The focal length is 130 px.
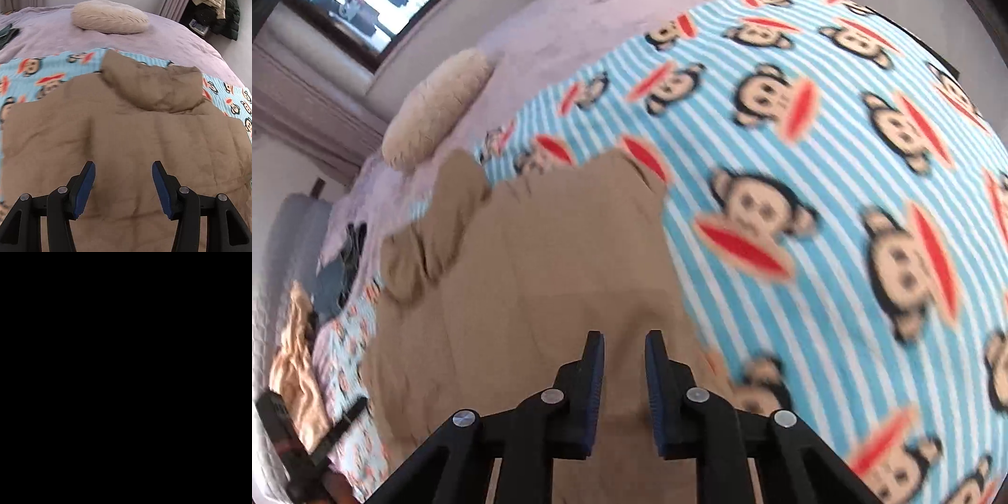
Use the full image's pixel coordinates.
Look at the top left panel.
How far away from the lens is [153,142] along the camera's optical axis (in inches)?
7.54

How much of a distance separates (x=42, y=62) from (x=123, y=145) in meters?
0.300

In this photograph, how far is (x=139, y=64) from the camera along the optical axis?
26.1 cm

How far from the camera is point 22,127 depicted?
0.159 m

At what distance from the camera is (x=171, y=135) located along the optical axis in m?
0.201

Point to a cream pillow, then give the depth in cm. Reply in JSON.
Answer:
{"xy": [109, 20], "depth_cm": 39.0}

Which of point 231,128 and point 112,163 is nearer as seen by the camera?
point 112,163

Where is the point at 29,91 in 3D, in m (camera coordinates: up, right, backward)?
(0.079, -0.217, -0.237)

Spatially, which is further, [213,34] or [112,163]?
[213,34]

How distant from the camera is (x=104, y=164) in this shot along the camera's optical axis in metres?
0.168

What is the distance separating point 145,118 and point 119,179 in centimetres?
10.0

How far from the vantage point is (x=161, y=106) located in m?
0.244

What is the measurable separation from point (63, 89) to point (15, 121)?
10.1 cm

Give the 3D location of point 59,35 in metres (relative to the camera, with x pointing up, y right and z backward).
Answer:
(0.351, -0.257, -0.386)

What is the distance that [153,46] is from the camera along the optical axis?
0.451m

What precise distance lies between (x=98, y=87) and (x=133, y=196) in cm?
18.0

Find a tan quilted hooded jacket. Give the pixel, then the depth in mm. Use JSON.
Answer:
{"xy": [144, 137], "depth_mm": 194}

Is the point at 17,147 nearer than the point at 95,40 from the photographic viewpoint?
Yes

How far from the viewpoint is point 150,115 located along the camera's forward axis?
21.3 cm

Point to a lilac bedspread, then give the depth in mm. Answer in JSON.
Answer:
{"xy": [78, 39], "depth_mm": 385}
